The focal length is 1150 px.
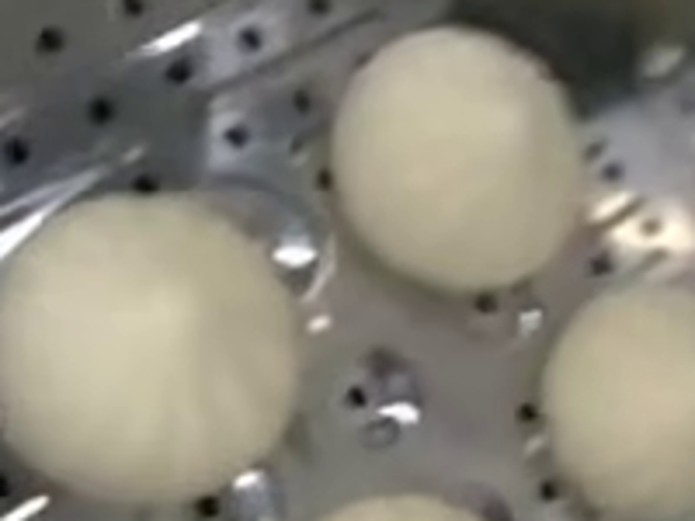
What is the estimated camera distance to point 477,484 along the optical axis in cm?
33.9

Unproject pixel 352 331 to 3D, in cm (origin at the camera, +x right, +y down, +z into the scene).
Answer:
(0.3, 2.1, 34.4)

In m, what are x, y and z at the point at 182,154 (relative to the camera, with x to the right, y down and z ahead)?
(-0.043, -0.028, 0.347)

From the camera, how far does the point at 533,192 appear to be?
0.33 m

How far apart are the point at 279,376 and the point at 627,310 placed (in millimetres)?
106

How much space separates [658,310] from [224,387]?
0.418ft

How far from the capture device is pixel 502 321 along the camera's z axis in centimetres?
35.8

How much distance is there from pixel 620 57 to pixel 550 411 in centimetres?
12.0

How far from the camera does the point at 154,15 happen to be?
1.175ft

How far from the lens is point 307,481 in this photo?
32.6 centimetres

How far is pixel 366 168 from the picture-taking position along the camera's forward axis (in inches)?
13.08

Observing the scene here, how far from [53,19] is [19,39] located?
0.038 feet

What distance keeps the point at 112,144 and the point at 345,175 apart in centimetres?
6.2

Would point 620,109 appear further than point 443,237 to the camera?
Yes

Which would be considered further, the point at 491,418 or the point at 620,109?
the point at 620,109

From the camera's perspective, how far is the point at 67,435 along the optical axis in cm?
27.9

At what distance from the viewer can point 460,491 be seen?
0.34 metres

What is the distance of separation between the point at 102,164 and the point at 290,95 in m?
0.06

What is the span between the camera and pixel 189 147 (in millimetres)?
348

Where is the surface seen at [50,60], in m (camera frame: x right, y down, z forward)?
(-0.076, -0.052, 0.345)
